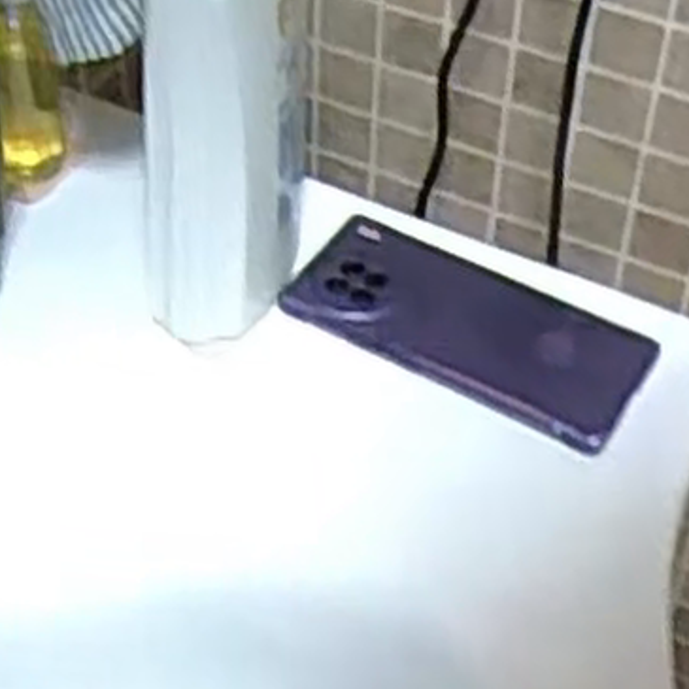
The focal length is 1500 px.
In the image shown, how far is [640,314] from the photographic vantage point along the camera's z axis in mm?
727

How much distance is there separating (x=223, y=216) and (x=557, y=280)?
17.3cm

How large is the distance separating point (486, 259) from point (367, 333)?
0.08 metres

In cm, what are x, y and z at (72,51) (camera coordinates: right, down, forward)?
(-12.2, -13.1, 66.4)

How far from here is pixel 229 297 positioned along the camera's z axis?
27.72 inches

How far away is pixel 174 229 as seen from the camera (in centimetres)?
68.0

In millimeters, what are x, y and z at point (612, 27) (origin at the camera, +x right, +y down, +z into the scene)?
(142, -168, 784)

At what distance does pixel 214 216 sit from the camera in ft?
2.22

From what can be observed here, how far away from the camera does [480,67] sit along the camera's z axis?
85.3 centimetres

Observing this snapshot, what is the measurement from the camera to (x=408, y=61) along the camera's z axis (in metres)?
0.87

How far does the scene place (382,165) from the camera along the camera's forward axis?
94.3cm

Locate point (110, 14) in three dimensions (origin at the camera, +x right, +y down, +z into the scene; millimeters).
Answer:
(-104, -146, 651)

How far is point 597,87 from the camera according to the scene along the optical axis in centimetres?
81.9

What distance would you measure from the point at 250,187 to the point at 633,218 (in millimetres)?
292

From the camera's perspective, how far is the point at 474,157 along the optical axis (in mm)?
902
